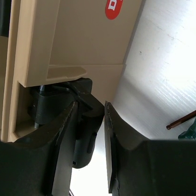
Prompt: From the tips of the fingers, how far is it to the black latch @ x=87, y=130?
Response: Measured at the fingertips, my distance to the black latch @ x=87, y=130 is 2.2 centimeters.

